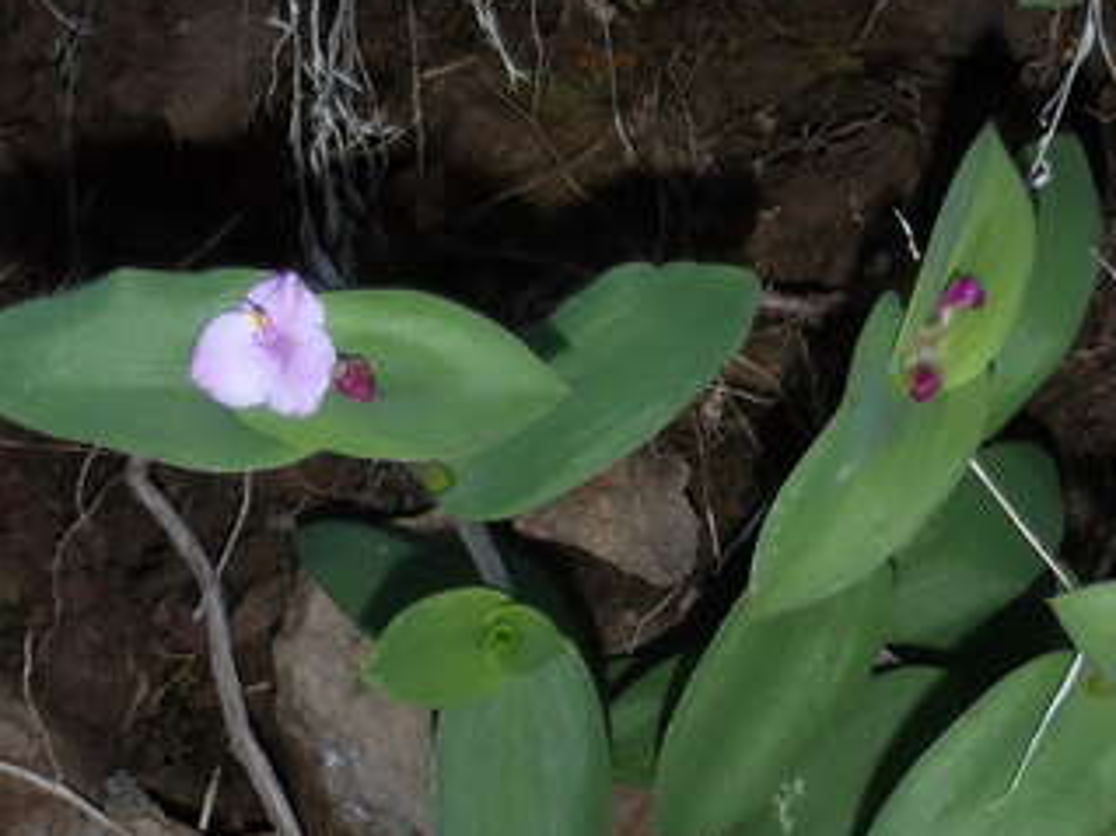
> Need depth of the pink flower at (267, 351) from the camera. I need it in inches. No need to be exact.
The pink flower at (267, 351) sits about 17 in away.
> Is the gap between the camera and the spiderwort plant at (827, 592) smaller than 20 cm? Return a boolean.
false
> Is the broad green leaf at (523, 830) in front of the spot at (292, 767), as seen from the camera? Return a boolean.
true
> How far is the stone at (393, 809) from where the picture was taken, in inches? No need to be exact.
Estimated at 22 in.
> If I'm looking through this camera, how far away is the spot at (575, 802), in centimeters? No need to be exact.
About 49 cm.
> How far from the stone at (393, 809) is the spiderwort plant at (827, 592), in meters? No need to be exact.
They're about 0.15 m apart.
